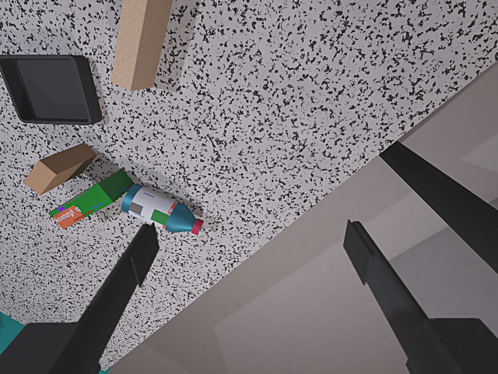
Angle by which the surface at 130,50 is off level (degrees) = 0
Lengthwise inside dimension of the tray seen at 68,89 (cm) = 12.6
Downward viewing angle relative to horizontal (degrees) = 63
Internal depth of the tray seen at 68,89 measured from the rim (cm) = 2.3
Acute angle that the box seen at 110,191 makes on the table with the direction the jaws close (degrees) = 29
